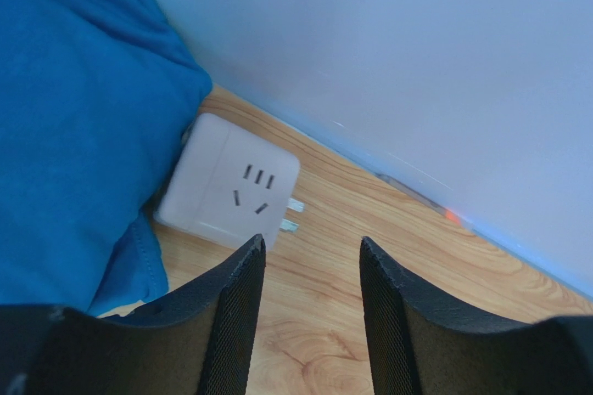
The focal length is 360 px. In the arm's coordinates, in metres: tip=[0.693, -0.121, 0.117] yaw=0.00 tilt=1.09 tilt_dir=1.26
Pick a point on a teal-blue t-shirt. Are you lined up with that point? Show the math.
Teal-blue t-shirt: at (56, 140)
Going straight down, the gripper lands at: (237, 246)
Error right in the image ≈ -0.094 m
Error up in the image ≈ 0.038 m
Image right, in the arm's axes = (cos(yaw), sin(yaw)) = (cos(0.00), sin(0.00)) = (1.000, 0.000)
Image up, in the arm's axes = (-sin(yaw), cos(yaw)) = (0.000, 1.000)
Move = error right * image right + error up * image up = -0.094 * (1.000, 0.000) + 0.038 * (0.000, 1.000) = (-0.094, 0.038) m
New position = tip + move = (0.693, -0.121) + (-0.094, 0.038) = (0.599, -0.083) m
Distance to move = sqrt((-0.094)^2 + 0.038^2) = 0.101 m
Lined up (within 0.02 m)? 0.101 >= 0.02, so no
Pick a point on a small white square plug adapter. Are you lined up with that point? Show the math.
Small white square plug adapter: at (229, 185)
Going straight down, the gripper lands at: (237, 246)
Error right in the image ≈ -0.018 m
Error up in the image ≈ 0.033 m
Image right, in the arm's axes = (cos(yaw), sin(yaw)) = (cos(0.00), sin(0.00)) = (1.000, 0.000)
Image up, in the arm's axes = (-sin(yaw), cos(yaw)) = (0.000, 1.000)
Move = error right * image right + error up * image up = -0.018 * (1.000, 0.000) + 0.033 * (0.000, 1.000) = (-0.018, 0.033) m
New position = tip + move = (0.693, -0.121) + (-0.018, 0.033) = (0.675, -0.088) m
Distance to move = sqrt((-0.018)^2 + 0.033^2) = 0.038 m
Lined up (within 0.02 m)? 0.038 >= 0.02, so no
